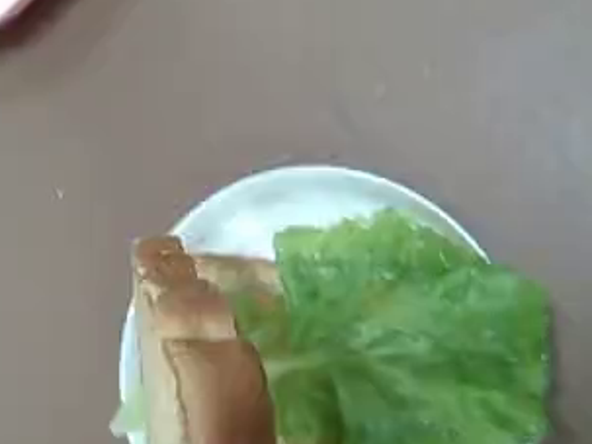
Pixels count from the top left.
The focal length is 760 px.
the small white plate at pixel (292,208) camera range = 330 millimeters
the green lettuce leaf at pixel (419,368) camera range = 268 millimeters
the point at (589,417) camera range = 285 millimeters
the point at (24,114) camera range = 407 millimeters
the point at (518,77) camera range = 305 millimeters
